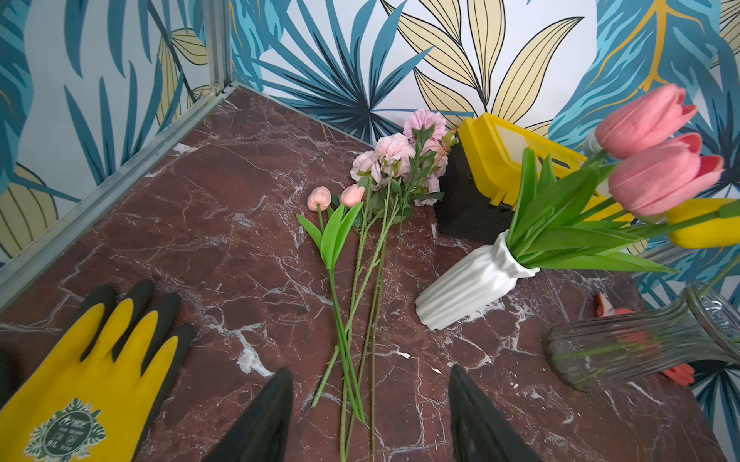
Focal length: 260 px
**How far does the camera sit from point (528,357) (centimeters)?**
I'd say 44.6 centimeters.

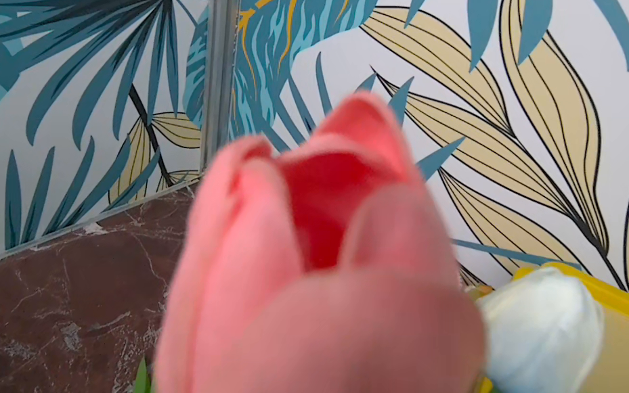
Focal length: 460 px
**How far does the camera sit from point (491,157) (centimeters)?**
I'd say 47.5 centimeters.

